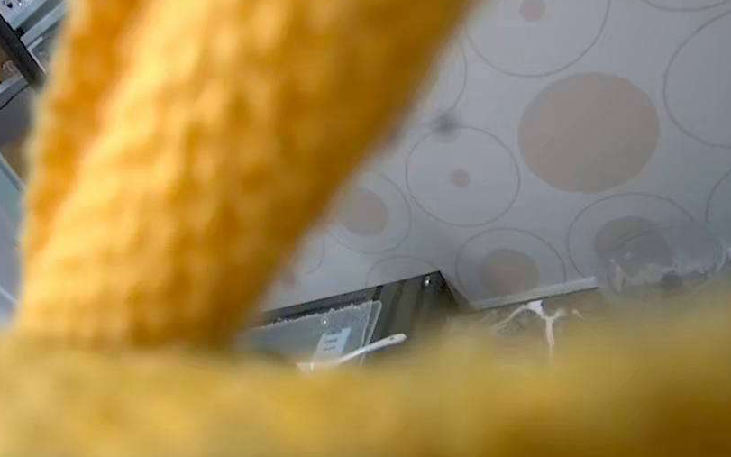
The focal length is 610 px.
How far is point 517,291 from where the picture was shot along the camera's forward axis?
63.6cm

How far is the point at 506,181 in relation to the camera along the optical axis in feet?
1.87

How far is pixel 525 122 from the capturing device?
53.2 centimetres

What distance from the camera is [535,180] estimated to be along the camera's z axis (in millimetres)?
561

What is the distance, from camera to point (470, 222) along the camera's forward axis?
60.5 centimetres

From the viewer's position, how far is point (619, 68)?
0.49 m

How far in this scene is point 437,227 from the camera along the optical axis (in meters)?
0.62

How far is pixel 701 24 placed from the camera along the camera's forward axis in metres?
0.46
